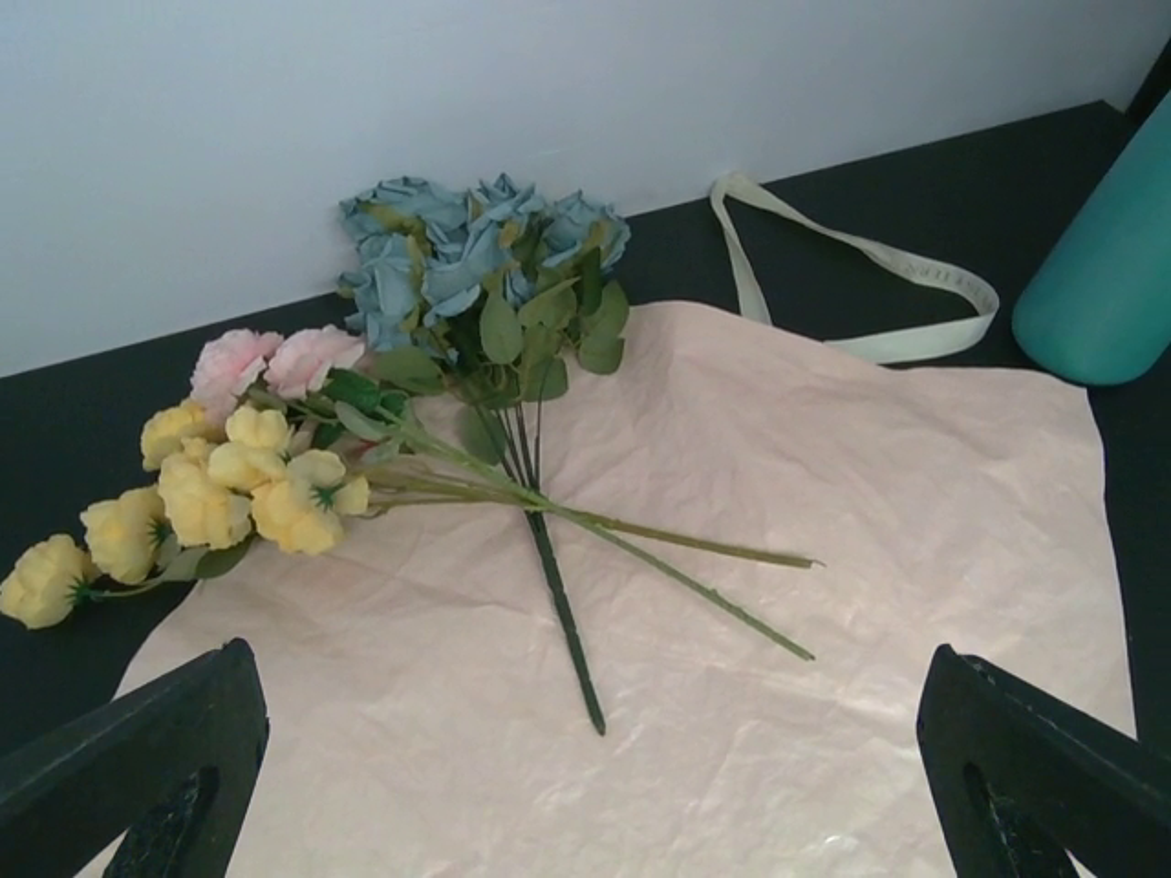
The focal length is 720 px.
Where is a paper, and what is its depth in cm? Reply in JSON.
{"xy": [436, 750], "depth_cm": 39.1}
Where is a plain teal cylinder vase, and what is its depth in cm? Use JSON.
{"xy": [1091, 319], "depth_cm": 47.3}
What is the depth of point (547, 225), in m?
0.53
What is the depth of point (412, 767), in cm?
38.6
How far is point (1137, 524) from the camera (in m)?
0.45
